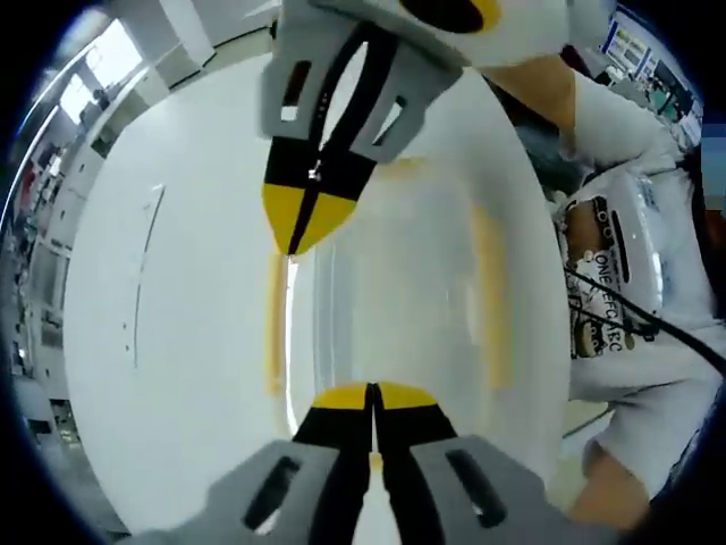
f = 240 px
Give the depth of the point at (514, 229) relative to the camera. About 22.7 centimetres.
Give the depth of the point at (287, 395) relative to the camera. About 19.4 centimetres.
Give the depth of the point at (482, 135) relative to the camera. About 26.6 centimetres.
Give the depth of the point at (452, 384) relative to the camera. About 19.1 centimetres.
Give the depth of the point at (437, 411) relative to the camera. About 7.4 centimetres.
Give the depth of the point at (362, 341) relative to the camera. About 20.5 centimetres.
